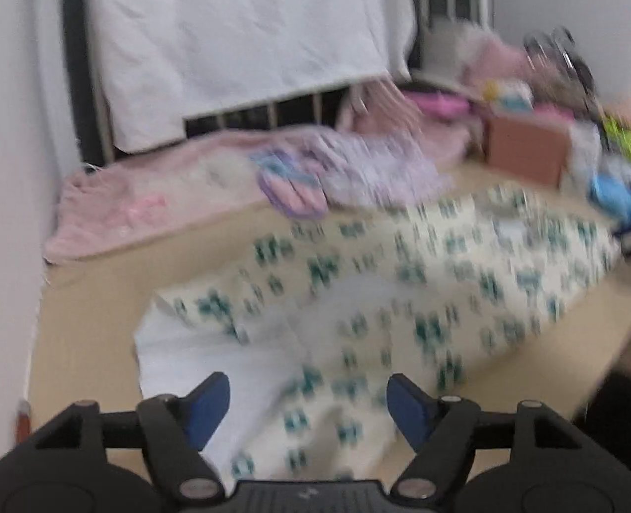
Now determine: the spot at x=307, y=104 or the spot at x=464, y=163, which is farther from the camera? spot at x=307, y=104
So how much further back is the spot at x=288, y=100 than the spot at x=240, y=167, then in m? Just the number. 0.280
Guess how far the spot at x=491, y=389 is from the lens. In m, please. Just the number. 0.231
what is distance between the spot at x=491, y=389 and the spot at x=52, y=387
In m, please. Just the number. 0.353
